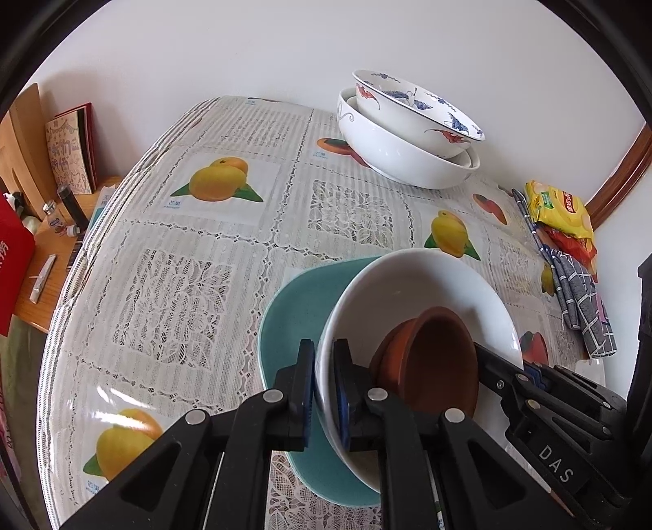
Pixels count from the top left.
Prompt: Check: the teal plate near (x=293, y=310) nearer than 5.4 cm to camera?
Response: nope

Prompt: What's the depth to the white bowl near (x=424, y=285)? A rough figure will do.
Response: roughly 13 cm

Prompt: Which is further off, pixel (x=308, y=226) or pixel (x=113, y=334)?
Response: pixel (x=308, y=226)

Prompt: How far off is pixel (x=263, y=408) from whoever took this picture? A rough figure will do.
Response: roughly 7 cm

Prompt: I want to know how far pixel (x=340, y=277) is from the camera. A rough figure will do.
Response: roughly 15 cm

